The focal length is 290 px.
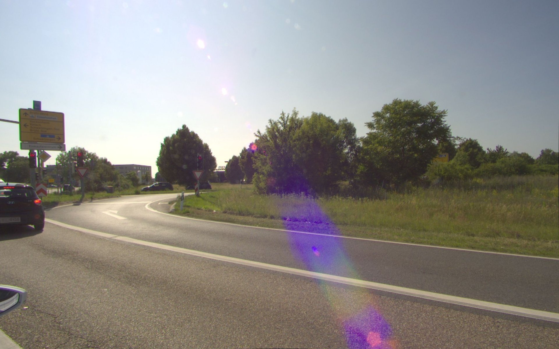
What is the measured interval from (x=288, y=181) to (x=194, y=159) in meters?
27.2

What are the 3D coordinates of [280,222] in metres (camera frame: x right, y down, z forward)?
(0.02, 1.56, 10.97)

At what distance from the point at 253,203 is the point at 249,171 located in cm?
3768

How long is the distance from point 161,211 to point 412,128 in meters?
23.3

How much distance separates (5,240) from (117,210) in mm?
7763

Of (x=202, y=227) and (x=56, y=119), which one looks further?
(x=56, y=119)

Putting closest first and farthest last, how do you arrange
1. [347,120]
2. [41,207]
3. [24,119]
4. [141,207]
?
[41,207] → [141,207] → [24,119] → [347,120]

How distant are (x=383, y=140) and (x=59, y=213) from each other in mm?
27583

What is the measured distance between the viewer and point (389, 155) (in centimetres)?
2950

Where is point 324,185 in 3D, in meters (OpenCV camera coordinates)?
(3.65, 0.41, 23.40)

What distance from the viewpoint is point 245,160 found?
5230cm

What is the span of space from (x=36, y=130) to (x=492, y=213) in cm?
2758

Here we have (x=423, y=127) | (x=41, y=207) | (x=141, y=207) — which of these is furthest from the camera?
(x=423, y=127)

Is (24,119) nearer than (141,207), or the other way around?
(141,207)

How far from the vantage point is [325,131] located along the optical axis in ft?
72.8

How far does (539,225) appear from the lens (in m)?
9.47

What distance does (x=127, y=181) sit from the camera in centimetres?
7559

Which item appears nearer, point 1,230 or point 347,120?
point 1,230

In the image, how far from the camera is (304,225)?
9989 millimetres

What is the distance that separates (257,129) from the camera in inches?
989

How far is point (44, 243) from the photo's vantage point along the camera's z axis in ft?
22.9

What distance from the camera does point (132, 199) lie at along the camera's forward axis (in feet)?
70.1

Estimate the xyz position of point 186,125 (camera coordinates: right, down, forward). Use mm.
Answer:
(-15868, -8940, 48571)
